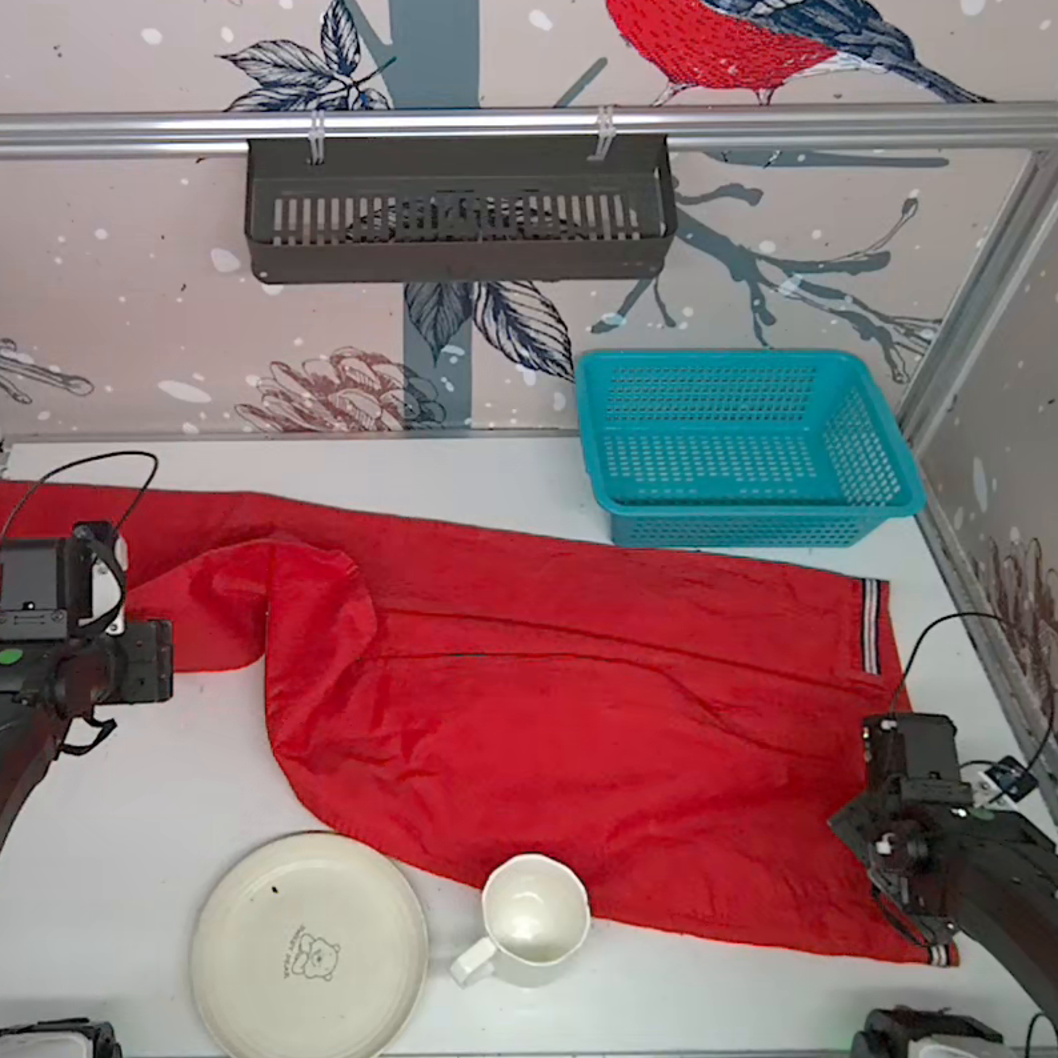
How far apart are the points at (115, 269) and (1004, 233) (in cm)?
98.1
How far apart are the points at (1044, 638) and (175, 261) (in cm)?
103.2
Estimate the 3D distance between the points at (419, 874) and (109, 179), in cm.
78.1
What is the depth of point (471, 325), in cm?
118.8
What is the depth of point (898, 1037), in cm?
65.6
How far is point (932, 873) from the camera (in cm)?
62.9
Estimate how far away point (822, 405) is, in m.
1.20
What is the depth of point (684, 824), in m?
0.89
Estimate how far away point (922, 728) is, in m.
0.71
